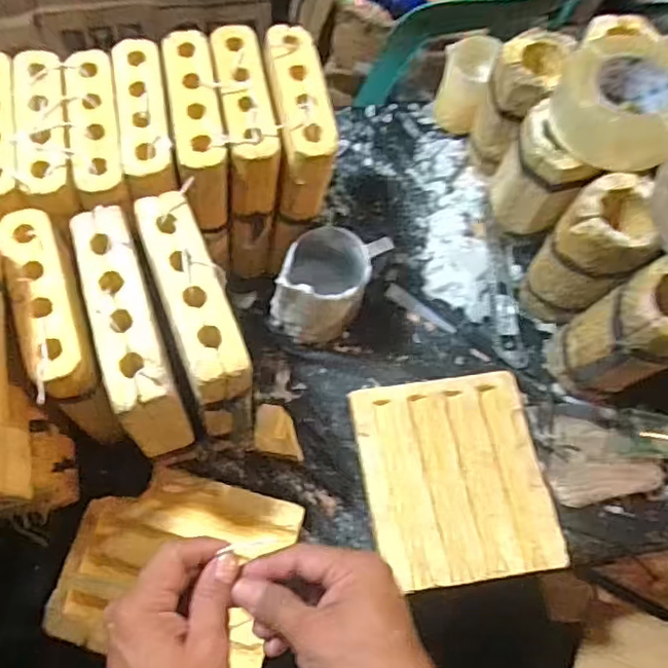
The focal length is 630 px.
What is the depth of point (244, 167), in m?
0.646
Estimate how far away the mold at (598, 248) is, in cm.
66.7
